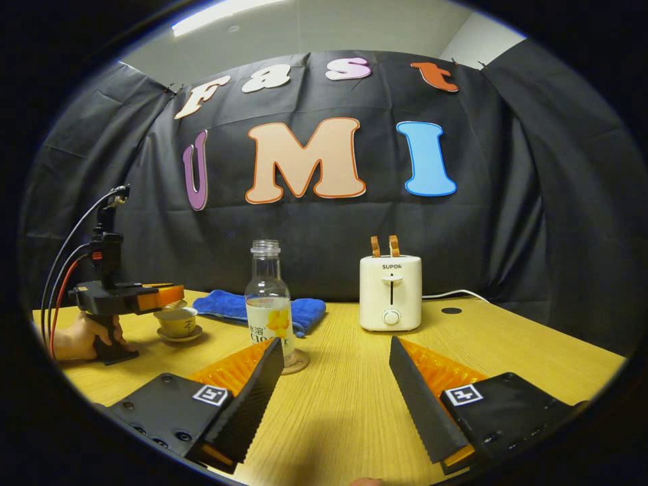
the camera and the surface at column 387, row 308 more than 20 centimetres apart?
yes

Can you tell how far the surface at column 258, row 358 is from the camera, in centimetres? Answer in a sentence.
Seen from the camera, the surface at column 258, row 358 lies at a depth of 10.8 centimetres.

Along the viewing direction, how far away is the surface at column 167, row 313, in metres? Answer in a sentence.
The camera sees the surface at column 167, row 313 at a depth of 0.305 metres.

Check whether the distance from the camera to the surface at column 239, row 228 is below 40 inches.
yes

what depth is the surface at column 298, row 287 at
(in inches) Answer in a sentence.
The distance between the lens and the surface at column 298, row 287 is 27.7 inches.

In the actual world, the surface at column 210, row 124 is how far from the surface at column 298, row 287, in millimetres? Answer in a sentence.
The segment joining the surface at column 210, row 124 and the surface at column 298, row 287 has a length of 861 millimetres.

